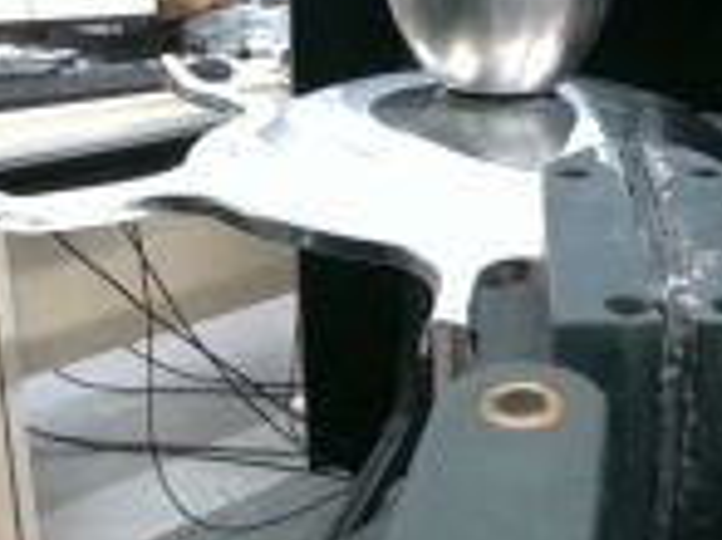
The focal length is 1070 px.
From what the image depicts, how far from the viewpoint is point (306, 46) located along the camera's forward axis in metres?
1.45

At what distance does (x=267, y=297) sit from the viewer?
196.7 cm

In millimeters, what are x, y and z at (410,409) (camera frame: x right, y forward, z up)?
(83, 1677, -212)

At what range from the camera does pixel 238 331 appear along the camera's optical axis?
7.493 ft

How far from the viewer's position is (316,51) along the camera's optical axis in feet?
4.77

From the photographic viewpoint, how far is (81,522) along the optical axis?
6.465ft

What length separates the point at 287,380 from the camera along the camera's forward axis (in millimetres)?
2235

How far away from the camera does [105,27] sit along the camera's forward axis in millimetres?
1970

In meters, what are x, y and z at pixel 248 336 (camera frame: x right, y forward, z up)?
(-0.218, 2.271, -0.130)

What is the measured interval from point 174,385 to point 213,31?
77.3cm

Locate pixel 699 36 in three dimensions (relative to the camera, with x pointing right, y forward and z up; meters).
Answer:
(0.423, 1.263, 0.290)

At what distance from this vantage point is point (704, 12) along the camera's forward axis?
124.6cm

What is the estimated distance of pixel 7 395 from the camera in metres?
1.75
